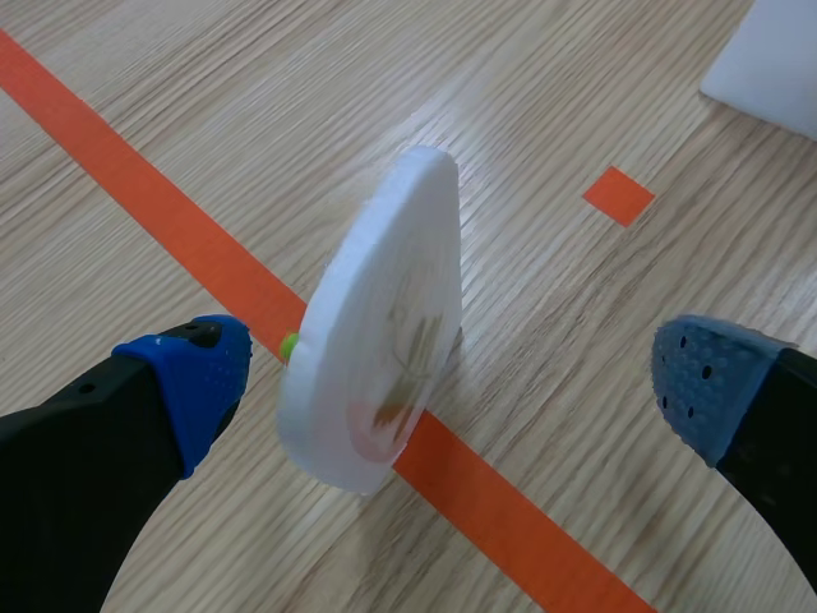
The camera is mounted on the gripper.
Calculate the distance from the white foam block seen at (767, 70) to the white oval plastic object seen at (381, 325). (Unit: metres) roughly 0.187 m
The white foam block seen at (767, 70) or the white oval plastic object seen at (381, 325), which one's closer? the white oval plastic object
